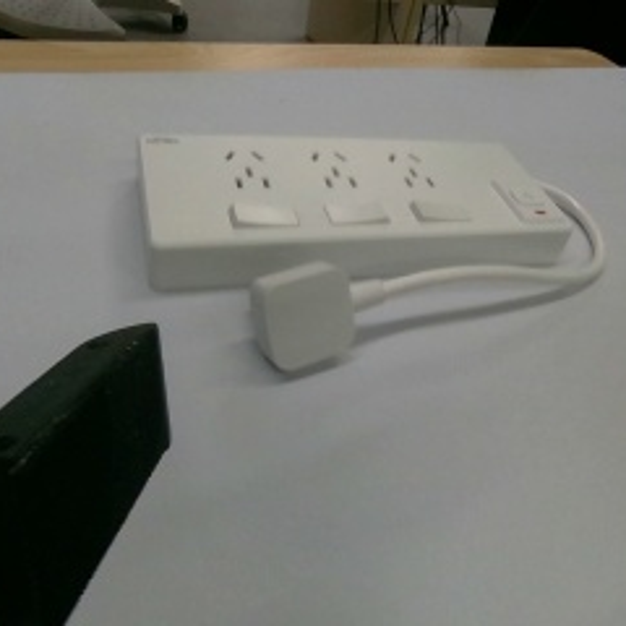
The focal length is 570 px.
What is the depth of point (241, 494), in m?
0.185
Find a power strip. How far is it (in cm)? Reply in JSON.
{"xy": [384, 207], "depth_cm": 27.5}
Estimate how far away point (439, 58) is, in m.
0.555
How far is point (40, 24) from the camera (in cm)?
170.1
